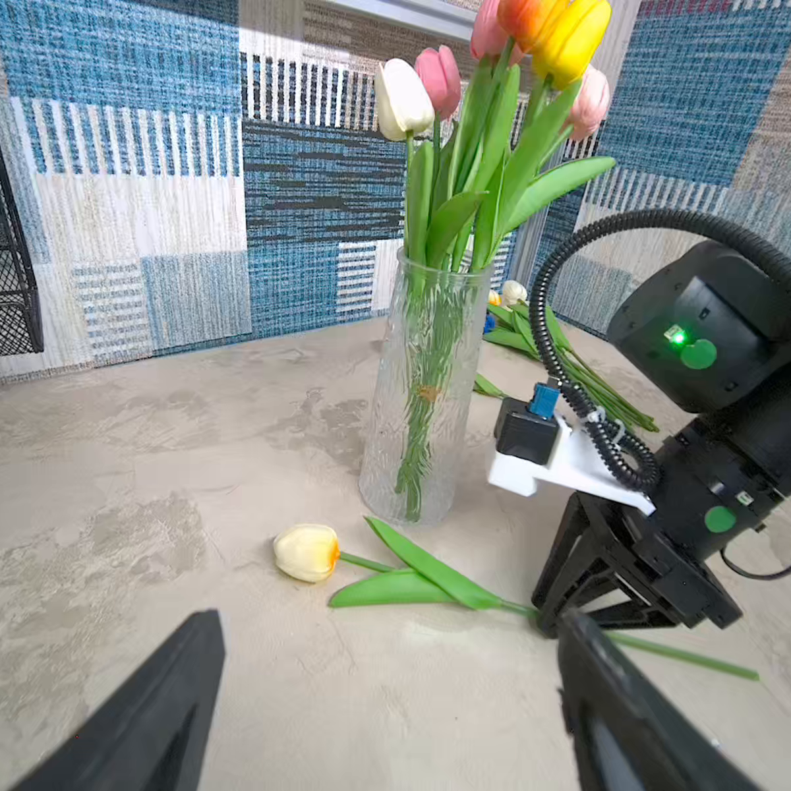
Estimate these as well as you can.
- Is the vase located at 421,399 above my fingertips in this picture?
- yes
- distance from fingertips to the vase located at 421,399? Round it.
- 9 inches
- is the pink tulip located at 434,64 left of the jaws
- no
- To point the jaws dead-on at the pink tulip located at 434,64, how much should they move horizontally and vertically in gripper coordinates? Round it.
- right 1 inch; up 5 inches
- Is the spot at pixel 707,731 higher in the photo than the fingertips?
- no
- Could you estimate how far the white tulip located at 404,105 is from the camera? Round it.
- 11 inches
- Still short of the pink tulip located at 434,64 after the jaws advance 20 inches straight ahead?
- no
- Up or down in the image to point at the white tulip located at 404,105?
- up
